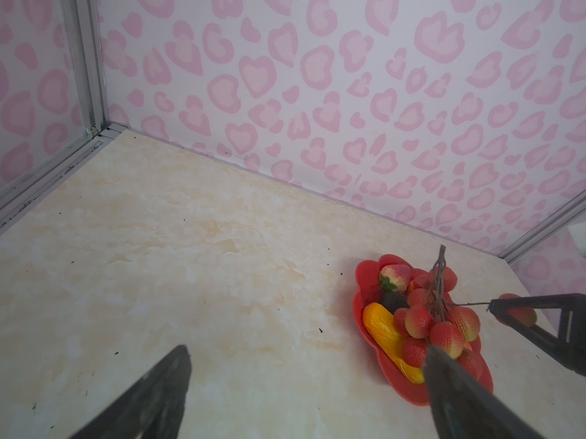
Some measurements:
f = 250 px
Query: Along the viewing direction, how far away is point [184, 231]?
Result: 0.419 metres.
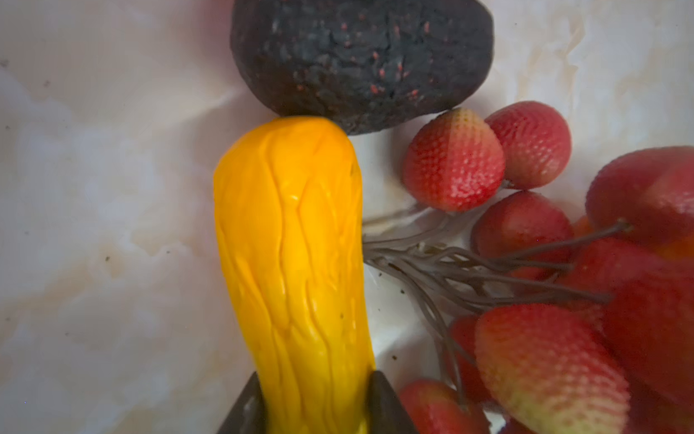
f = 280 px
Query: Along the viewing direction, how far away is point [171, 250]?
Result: 0.096 metres.
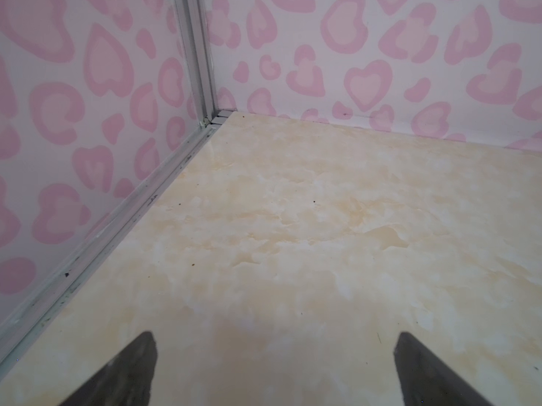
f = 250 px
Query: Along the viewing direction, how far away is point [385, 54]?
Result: 0.377 metres.
